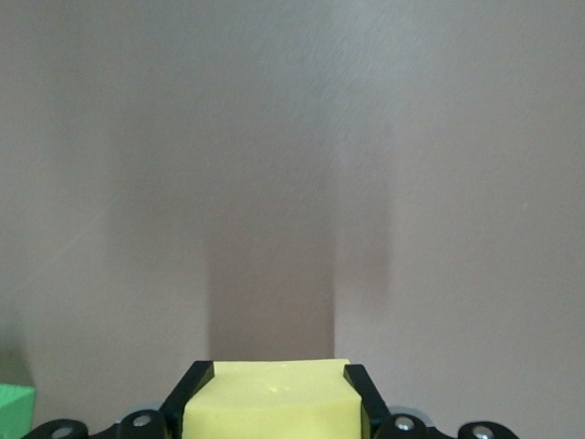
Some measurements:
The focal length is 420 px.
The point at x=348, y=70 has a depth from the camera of 22.7 cm.
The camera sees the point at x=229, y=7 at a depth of 23.1 cm.
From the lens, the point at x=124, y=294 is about 21.8 cm away.
